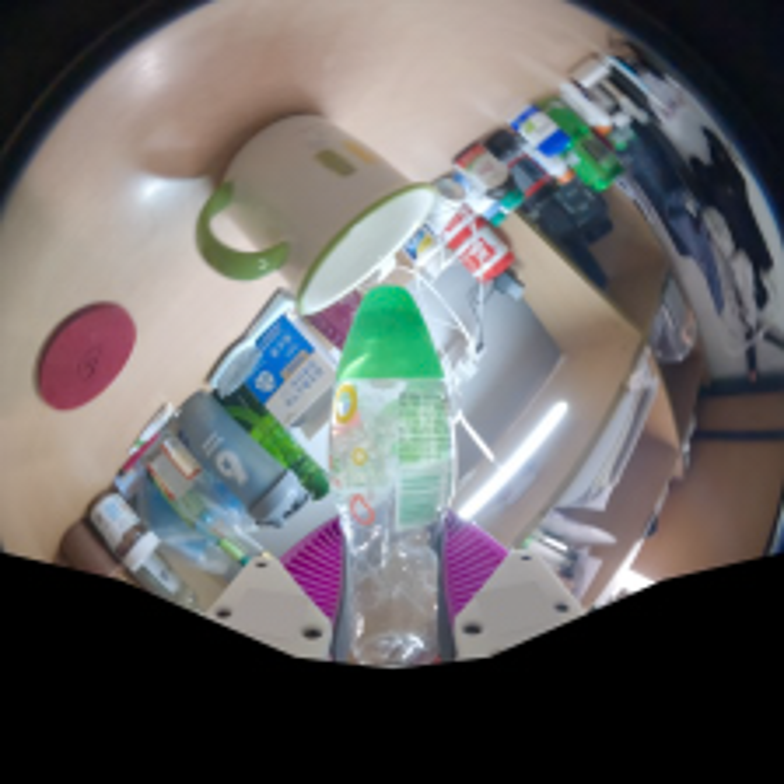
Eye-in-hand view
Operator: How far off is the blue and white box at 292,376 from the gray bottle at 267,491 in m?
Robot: 0.166 m
